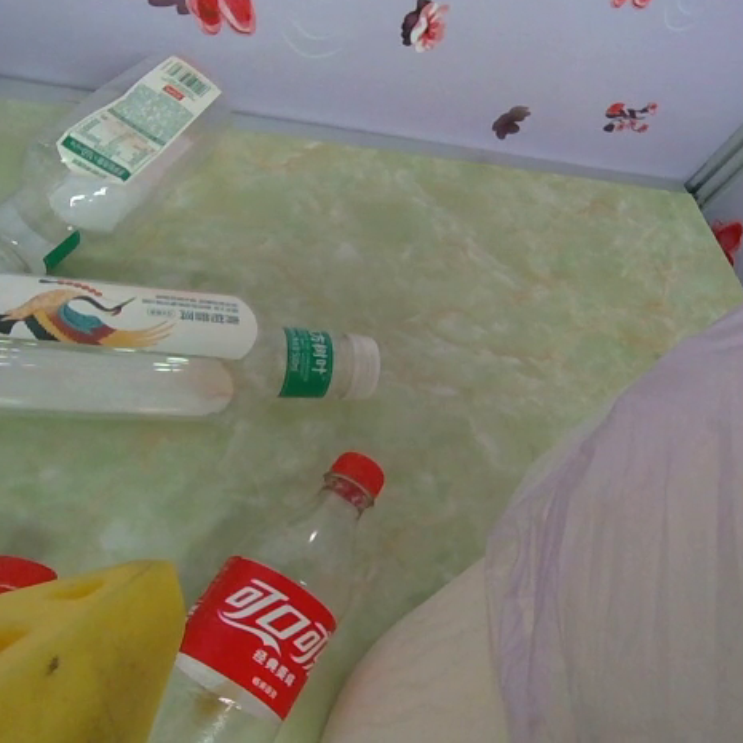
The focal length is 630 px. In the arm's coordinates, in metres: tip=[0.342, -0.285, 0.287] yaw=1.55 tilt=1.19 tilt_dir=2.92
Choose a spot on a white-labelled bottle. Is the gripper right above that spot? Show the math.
White-labelled bottle: at (47, 344)
Going straight down, the gripper lands at: (230, 711)
Error right in the image ≈ -0.116 m
Error up in the image ≈ 0.137 m
Image right, in the arm's axes = (cos(yaw), sin(yaw)) = (cos(1.55), sin(1.55)) = (0.021, 1.000)
Image up, in the arm's axes = (-sin(yaw), cos(yaw)) = (-1.000, 0.021)
Move = error right · image right + error up · image up = -0.116 · (0.021, 1.000) + 0.137 · (-1.000, 0.021) = (-0.139, -0.113) m
Goal = tip + move = (0.342, -0.285) + (-0.139, -0.113) = (0.203, -0.398) m
Length of the move = √((-0.139)² + (-0.113)²) = 0.179 m
Lined up (within 0.02 m)? 0.179 ≥ 0.02, so no
